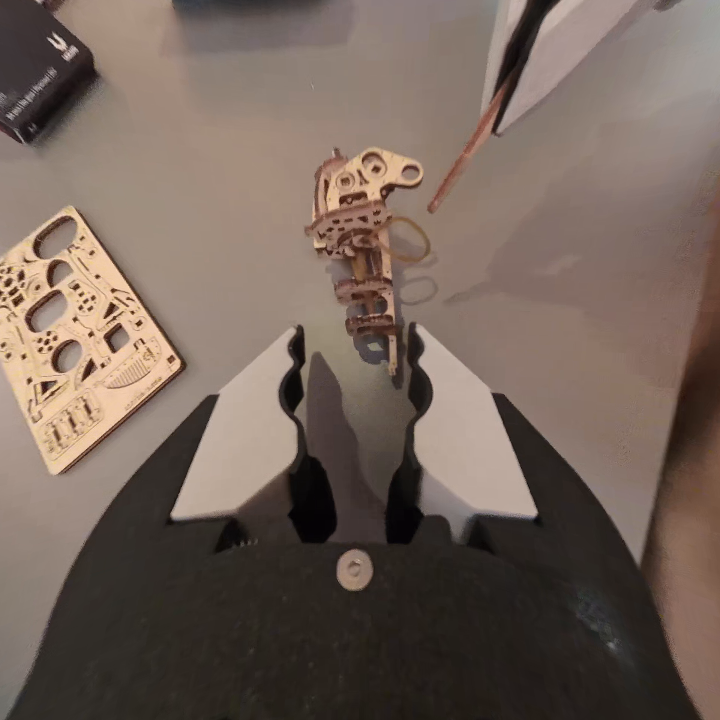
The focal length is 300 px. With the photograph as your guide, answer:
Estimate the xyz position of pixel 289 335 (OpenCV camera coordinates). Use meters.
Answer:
(-0.029, -0.010, 0.123)

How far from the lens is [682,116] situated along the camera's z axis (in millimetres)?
176

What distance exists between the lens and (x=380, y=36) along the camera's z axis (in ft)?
0.756

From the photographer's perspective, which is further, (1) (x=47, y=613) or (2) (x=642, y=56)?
(2) (x=642, y=56)

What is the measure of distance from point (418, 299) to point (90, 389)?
7.69 inches

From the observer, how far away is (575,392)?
144 mm

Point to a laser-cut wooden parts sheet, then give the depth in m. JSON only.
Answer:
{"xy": [77, 339], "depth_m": 0.186}

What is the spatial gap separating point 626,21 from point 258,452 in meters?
0.151

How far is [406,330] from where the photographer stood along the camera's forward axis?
0.538 feet

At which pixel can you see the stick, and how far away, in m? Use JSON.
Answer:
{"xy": [464, 163], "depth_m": 0.114}

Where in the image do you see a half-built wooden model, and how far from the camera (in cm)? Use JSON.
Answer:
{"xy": [362, 249], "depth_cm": 14.4}

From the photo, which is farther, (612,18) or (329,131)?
(329,131)

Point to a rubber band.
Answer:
(413,237)

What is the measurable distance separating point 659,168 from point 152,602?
0.904 feet

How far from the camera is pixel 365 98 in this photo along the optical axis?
0.215m

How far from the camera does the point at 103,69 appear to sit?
26.6 cm

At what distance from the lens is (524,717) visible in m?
0.037

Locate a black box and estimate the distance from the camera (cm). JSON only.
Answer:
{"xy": [39, 66], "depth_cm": 23.2}

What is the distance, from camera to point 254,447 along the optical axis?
2.99 inches

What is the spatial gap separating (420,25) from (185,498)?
0.336 metres

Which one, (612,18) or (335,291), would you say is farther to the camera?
(335,291)

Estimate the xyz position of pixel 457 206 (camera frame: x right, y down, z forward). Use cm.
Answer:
(5.8, -9.2, 18.1)
